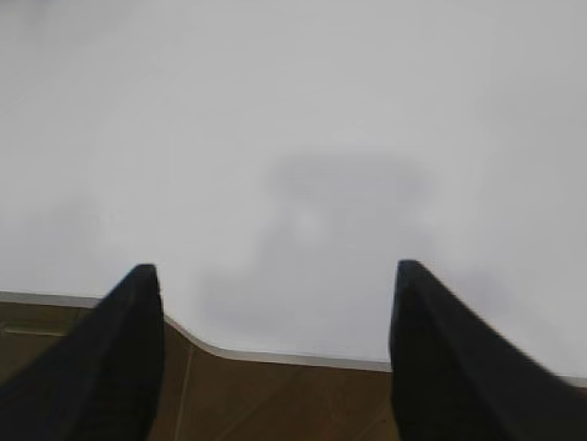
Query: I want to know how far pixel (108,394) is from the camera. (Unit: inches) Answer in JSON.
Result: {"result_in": 3.4}
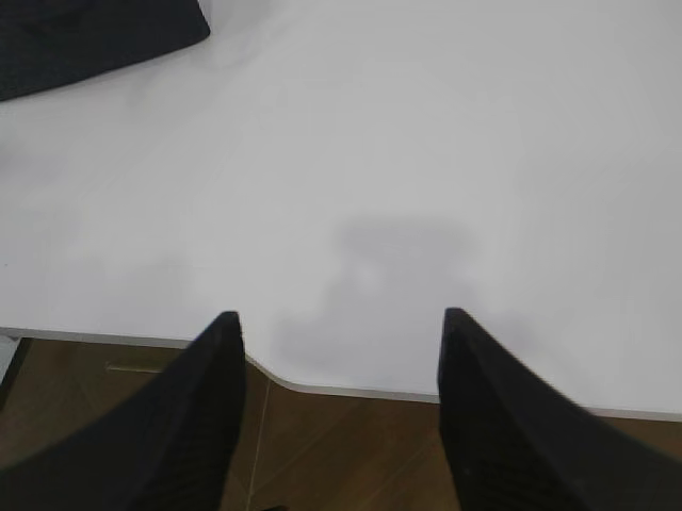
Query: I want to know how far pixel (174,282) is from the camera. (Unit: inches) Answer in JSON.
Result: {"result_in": 15.0}
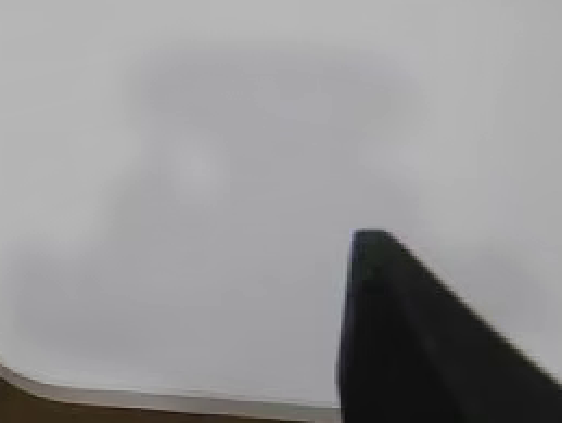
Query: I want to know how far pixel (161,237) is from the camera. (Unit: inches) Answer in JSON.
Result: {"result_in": 14.6}
